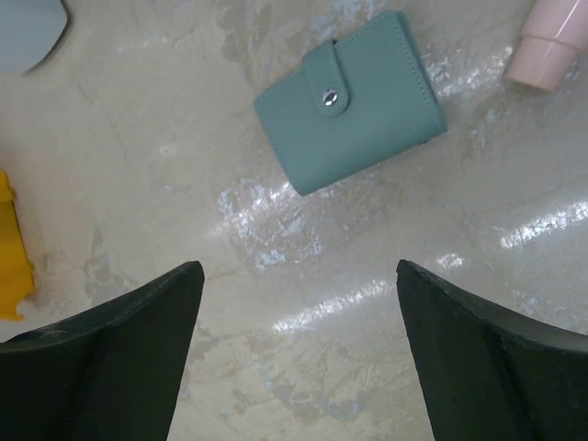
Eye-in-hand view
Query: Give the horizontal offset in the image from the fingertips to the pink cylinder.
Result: 11.9 cm to the right
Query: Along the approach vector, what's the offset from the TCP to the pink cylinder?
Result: 9.4 cm
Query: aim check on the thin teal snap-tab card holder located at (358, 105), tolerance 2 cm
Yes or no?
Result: No
